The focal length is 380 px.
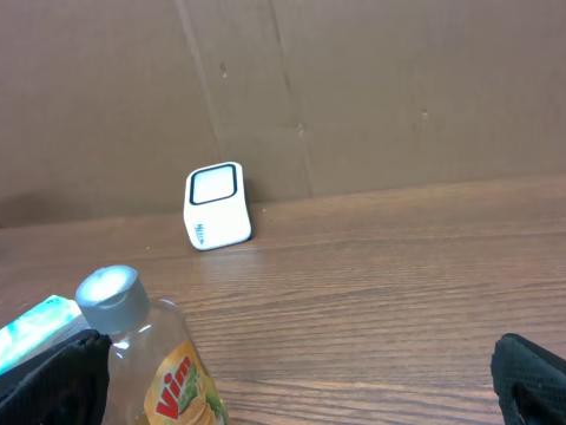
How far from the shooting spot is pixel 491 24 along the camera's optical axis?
47.0cm

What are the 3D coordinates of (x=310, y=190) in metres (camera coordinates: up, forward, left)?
(0.038, 0.658, -0.049)

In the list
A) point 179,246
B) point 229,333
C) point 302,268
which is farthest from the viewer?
point 179,246

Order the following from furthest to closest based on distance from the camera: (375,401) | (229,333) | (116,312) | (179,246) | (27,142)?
(27,142)
(179,246)
(229,333)
(375,401)
(116,312)

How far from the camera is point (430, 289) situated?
375mm

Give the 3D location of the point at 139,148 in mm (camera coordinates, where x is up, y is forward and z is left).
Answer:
(117, 716, 259)

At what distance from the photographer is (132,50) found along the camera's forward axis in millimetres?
628

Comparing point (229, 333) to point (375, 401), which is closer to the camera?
point (375, 401)

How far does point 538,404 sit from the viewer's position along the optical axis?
0.245 feet

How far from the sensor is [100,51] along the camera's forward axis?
0.65 metres

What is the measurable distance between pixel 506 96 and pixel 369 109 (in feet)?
0.62

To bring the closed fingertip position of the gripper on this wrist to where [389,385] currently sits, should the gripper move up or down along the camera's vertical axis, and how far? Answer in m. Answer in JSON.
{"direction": "down", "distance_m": 0.099}

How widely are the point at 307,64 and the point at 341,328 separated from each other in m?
0.39

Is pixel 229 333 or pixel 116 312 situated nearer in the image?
pixel 116 312

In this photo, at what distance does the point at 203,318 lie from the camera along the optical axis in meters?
0.42

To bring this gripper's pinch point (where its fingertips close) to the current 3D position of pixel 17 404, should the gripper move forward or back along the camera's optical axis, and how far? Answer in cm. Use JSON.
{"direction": "back", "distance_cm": 2.5}

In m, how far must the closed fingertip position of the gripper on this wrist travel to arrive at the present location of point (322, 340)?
0.27

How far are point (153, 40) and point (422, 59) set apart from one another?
41.0 centimetres

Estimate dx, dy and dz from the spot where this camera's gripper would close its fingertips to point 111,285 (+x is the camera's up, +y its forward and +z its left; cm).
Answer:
(-0.2, 10.5, 9.3)

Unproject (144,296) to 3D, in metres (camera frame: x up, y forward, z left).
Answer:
(-0.045, 0.211, 0.074)

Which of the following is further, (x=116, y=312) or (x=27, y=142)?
(x=27, y=142)

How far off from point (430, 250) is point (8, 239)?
32.60 inches

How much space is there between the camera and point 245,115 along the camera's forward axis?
2.053ft

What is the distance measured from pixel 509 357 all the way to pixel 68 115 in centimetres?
80.9

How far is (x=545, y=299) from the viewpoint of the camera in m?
0.33

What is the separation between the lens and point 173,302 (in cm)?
46.3

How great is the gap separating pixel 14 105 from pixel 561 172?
0.95 meters
